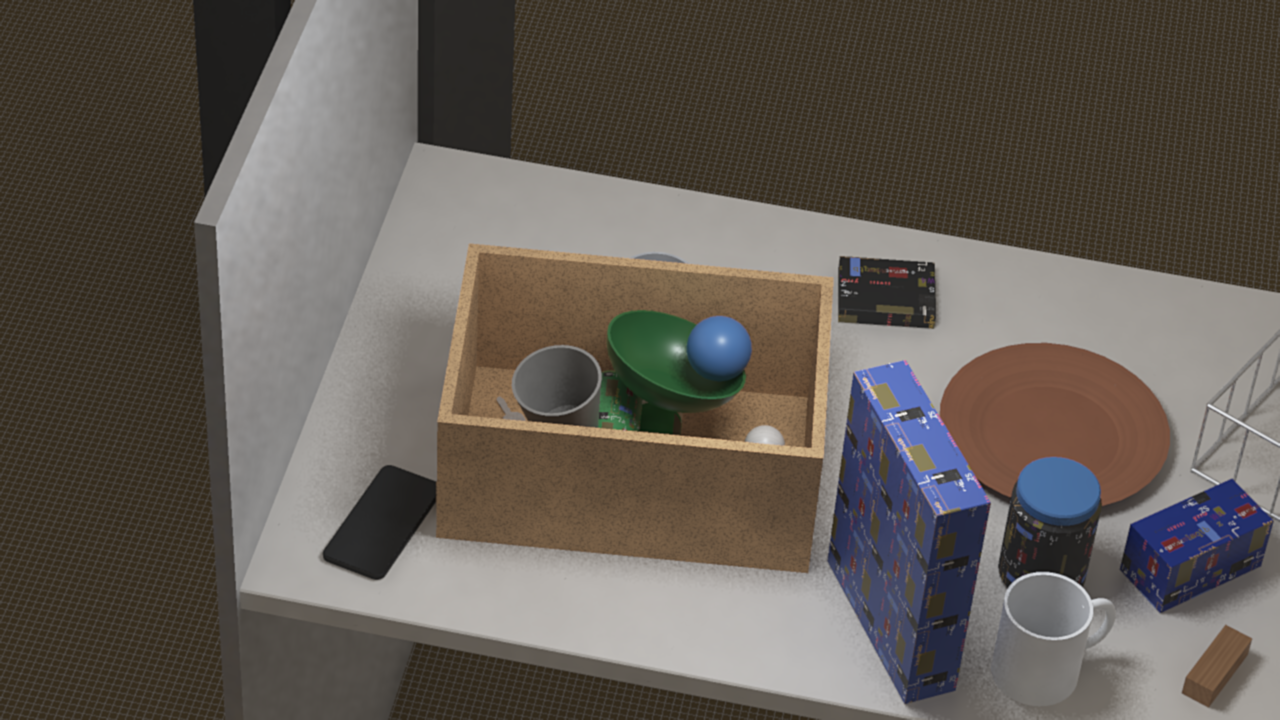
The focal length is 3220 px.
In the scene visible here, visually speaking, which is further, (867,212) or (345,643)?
(867,212)

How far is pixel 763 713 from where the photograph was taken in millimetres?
4287

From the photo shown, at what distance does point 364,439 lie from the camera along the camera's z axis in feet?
11.070

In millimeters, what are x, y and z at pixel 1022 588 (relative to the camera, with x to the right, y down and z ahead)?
(375, 224, 3159)

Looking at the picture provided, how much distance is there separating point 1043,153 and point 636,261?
191.4 centimetres

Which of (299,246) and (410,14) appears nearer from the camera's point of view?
(299,246)

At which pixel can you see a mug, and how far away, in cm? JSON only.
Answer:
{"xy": [1045, 637], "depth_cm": 309.6}

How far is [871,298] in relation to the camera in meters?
3.535

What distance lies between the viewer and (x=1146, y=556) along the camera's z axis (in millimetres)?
3243

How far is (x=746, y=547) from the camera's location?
10.673 feet

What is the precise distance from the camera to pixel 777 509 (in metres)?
3.210

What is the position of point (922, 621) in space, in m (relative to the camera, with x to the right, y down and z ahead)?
(0.269, 0.249, 3.071)

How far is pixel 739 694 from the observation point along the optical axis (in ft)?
10.412

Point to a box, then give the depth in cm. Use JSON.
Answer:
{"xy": [1196, 545], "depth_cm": 323.1}

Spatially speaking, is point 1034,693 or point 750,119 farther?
point 750,119

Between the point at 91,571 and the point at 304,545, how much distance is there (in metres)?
1.214

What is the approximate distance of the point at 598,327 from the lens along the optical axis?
133.84 inches

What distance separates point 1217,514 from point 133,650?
1.655 m

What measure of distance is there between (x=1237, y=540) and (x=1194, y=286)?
1.467 feet
